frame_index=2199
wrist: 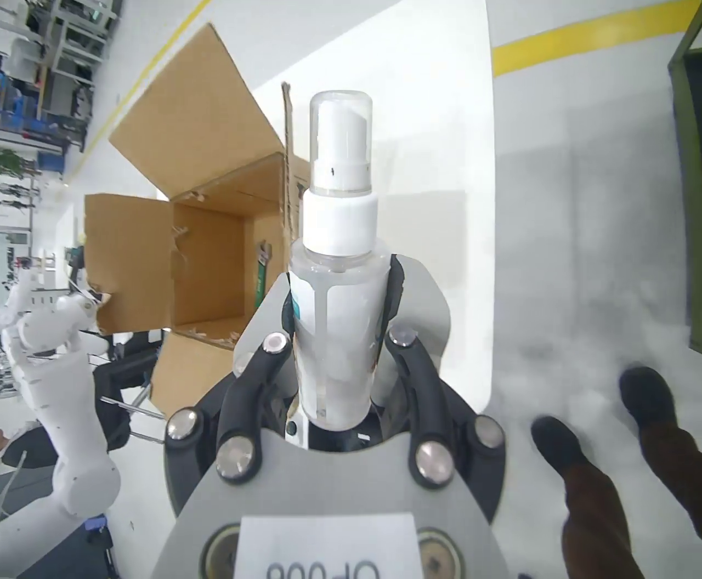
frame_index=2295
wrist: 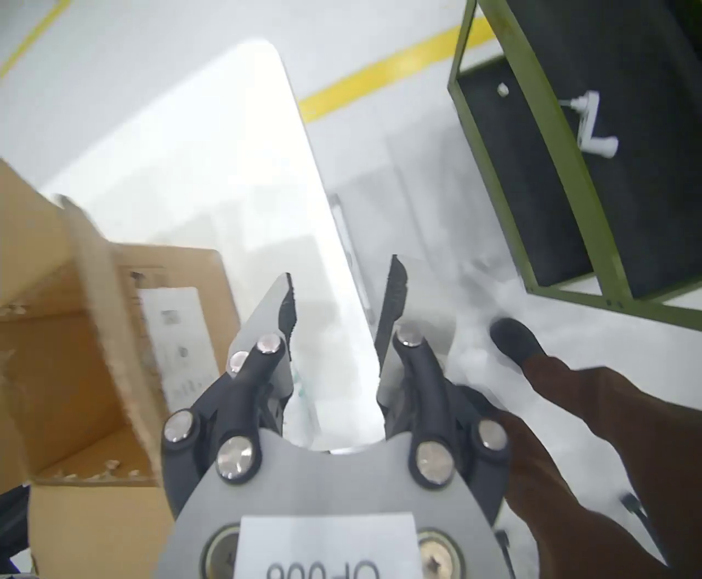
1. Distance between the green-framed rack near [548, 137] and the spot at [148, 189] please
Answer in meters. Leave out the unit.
0.67
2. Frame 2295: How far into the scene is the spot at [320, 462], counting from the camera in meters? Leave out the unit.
0.06
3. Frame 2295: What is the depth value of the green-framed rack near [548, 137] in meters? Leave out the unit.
0.42
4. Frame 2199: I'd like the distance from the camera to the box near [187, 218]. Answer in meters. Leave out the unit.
0.47
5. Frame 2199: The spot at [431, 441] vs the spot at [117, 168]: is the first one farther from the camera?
Nope
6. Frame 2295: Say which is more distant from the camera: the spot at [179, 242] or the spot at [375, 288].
spot at [375, 288]
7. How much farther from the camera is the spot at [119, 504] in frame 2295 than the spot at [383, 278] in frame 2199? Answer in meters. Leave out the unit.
0.14
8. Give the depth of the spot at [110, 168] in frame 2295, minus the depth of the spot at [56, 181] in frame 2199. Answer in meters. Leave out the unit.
-3.66
